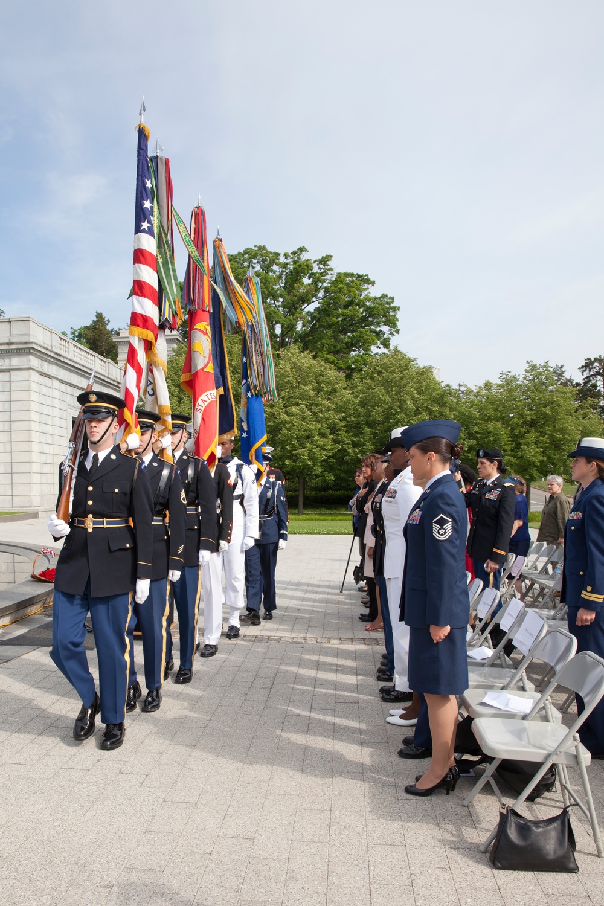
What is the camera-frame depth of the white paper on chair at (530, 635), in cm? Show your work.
Edges: (538, 615), (519, 649)
Real span across the view ≈ 25.4 cm
Span in pixels = sqrt((538 - 519)^2 + (649 - 615)^2) = 39 px
Focal length ≈ 600 px
Depth = focal length * real span / span in pixels = 600 * 25.4 / 39 = 390.8 cm
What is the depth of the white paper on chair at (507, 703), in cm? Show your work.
Edges: (484, 696), (531, 708)
Real span across the view ≈ 27.7 cm
Span in pixels = sqrt((531 - 484)^2 + (708 - 696)^2) = 49 px
Depth = focal length * real span / span in pixels = 600 * 27.7 / 49 = 339.2 cm
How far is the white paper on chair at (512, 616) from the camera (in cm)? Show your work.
Edges: (519, 600), (500, 629)
Real span across the view ≈ 26.0 cm
Span in pixels = sqrt((519 - 500)^2 + (629 - 600)^2) = 35 px
Depth = focal length * real span / span in pixels = 600 * 26.0 / 35 = 445.7 cm
